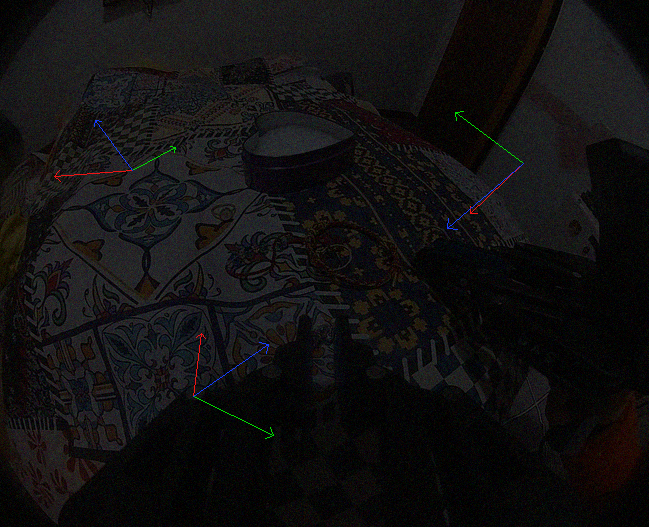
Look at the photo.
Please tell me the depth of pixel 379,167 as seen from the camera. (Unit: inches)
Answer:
9.1
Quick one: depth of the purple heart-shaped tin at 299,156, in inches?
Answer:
6.8
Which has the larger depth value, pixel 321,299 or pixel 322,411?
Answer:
pixel 321,299
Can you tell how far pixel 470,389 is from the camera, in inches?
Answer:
4.3
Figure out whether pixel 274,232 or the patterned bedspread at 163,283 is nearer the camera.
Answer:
patterned bedspread at 163,283
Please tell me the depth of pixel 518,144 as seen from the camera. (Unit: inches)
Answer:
30.0
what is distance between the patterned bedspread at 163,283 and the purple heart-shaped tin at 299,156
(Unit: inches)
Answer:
5.0
